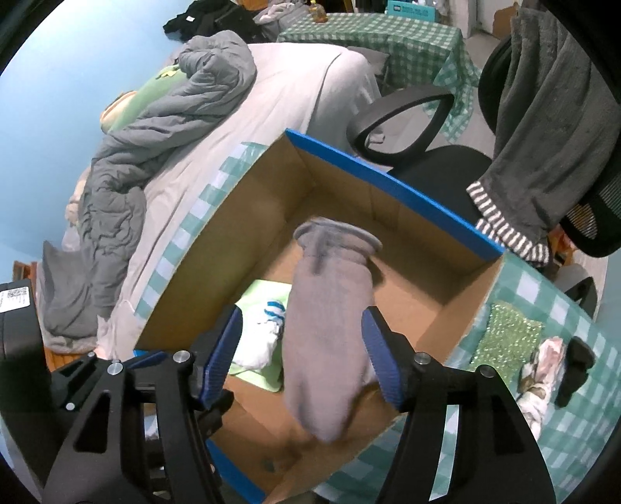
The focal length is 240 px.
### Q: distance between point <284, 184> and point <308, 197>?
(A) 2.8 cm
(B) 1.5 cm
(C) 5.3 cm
C

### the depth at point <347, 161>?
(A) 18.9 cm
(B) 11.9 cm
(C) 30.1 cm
A

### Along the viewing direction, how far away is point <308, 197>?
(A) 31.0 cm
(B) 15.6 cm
A

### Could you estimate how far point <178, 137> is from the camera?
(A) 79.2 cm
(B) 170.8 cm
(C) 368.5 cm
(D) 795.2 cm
A

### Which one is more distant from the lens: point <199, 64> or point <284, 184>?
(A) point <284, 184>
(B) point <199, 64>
B

